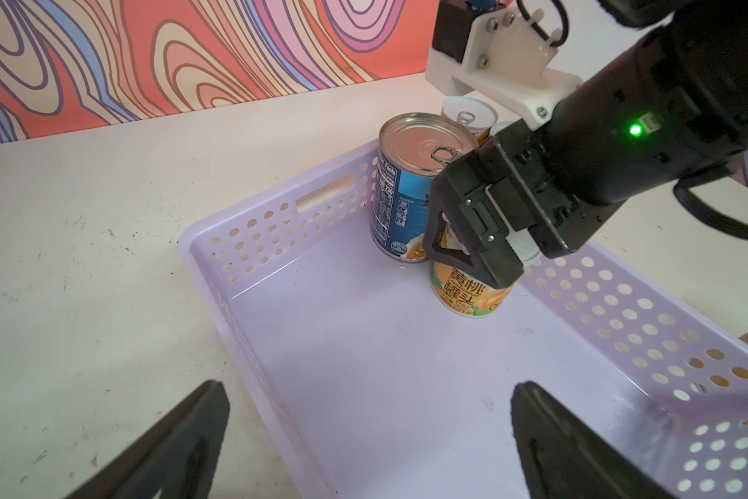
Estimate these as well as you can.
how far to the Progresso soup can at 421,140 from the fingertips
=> Roughly 21.0 cm.
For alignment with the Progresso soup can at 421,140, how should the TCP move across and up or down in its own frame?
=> Shift 4.7 cm to the right and 3.4 cm up.
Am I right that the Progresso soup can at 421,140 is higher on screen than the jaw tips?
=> Yes.
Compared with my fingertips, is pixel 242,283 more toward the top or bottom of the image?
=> Pixel 242,283 is nearer the top of the image than the fingertips.
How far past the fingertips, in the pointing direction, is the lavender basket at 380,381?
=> Roughly 10.0 cm ahead of the tips.
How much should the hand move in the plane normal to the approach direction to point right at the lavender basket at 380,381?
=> To center the lavender basket at 380,381 on the tool axis, the gripper moves 1.0 cm to the right and 12.2 cm down.
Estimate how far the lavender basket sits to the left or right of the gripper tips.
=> Around 1.0 cm to the right.
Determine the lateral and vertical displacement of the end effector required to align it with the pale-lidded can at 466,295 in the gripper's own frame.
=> The alignment correction needed for the pale-lidded can at 466,295 in the end effector's frame is 8.4 cm to the right and 7.6 cm down.
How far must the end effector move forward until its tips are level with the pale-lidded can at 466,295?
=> Roughly 14.2 cm ahead of the tips.
